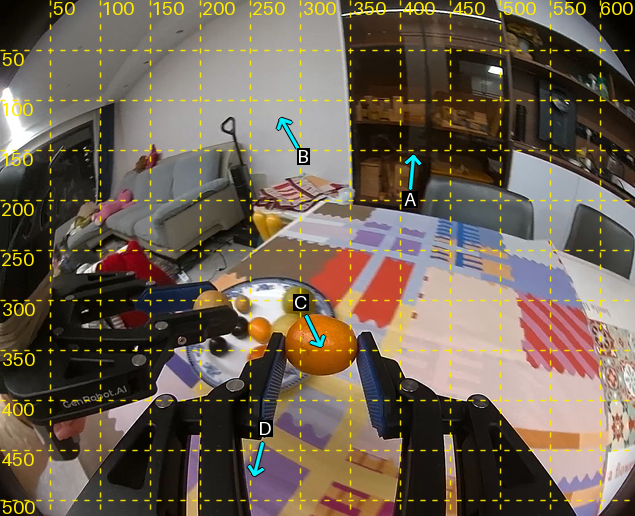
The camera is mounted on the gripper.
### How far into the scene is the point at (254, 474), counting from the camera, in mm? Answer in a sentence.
Looking through the camera, the point at (254, 474) is about 177 mm away.

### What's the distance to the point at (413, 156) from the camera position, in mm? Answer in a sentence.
The point at (413, 156) appears at a camera distance of 1155 mm.

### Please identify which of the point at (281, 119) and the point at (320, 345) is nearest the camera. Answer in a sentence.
Between the point at (281, 119) and the point at (320, 345), the one that comes first in depth is the point at (320, 345).

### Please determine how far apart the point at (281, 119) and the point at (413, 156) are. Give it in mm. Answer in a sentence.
The 3D distance between the point at (281, 119) and the point at (413, 156) comes to 1059 mm.

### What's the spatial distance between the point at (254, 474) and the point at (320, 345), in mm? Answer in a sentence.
The 3D distance between the point at (254, 474) and the point at (320, 345) comes to 196 mm.

